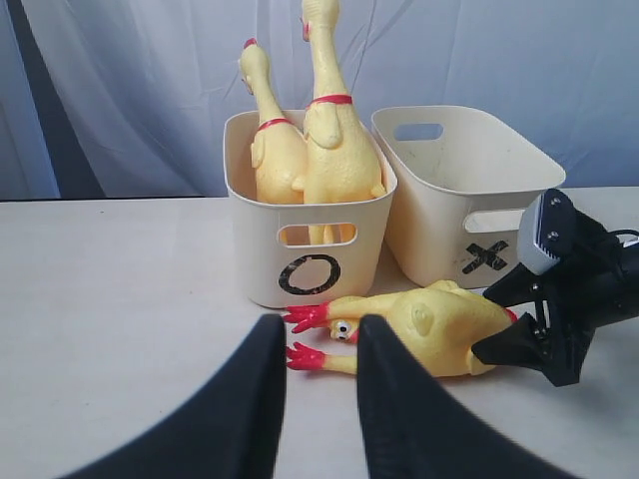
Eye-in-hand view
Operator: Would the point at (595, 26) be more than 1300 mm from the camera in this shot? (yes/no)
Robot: no
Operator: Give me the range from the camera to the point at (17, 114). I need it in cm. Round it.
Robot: about 97 cm
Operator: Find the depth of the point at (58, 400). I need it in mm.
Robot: about 437 mm
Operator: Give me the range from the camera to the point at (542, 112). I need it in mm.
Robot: about 883 mm
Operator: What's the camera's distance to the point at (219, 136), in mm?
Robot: about 863 mm
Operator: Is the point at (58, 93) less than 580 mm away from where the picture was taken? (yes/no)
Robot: no
